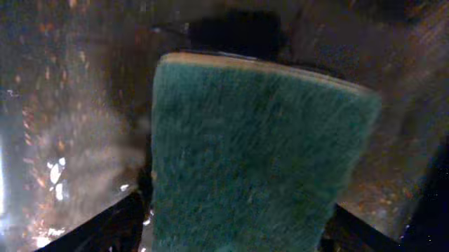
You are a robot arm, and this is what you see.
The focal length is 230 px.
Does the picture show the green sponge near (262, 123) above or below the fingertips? The green sponge near (262, 123) appears above the fingertips in the picture.
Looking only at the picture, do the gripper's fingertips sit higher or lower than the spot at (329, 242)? In the picture, the gripper's fingertips appear higher than the spot at (329, 242).
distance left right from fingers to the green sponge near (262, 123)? 1.0 cm to the right, roughly.
